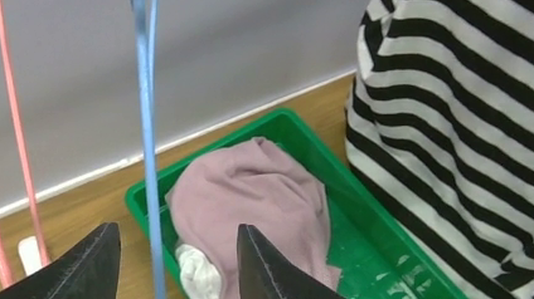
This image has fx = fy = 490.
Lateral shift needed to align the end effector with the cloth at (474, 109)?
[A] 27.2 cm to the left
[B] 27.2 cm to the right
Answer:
[B]
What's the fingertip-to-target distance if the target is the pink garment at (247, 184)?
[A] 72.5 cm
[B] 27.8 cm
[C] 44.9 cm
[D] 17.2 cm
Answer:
[C]
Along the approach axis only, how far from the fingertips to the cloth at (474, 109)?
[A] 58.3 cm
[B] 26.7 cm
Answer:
[B]
